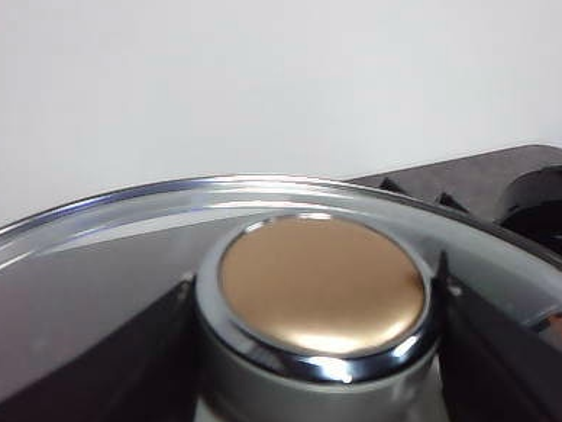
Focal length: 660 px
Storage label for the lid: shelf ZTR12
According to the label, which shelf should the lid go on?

The lid should go on shelf ZTR12.

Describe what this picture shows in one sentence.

A close-up of a clear lid with a round, silver-rimmed knob with a copper-coloured top, in front of a dark surface and a plain pale wall.

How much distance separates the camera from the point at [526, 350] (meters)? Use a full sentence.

The point at [526, 350] sits 0.095 meters from the camera.

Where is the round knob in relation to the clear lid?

On top of the lid

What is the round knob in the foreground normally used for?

It is used to grip and lift the lid.

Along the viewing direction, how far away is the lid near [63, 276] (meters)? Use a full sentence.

Looking through the camera, the lid near [63, 276] is about 0.184 meters away.

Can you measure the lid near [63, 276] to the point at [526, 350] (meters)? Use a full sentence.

distance from the lid near [63, 276] to the point at [526, 350] is roughly 0.130 meters

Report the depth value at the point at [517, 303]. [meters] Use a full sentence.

The distance between the lens and the point at [517, 303] is 0.172 meters.

